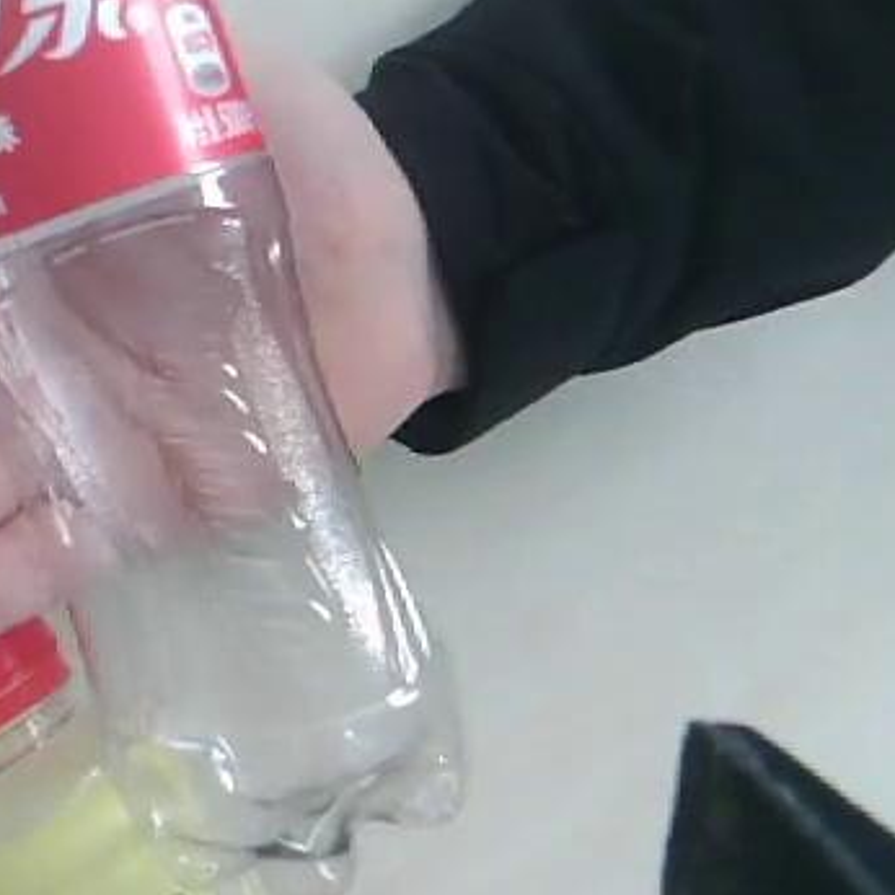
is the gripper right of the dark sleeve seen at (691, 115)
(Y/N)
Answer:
N
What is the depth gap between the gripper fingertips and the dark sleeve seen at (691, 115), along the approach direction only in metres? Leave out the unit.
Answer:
0.205
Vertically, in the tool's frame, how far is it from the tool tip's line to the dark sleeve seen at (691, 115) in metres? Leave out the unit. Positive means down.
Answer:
-0.045
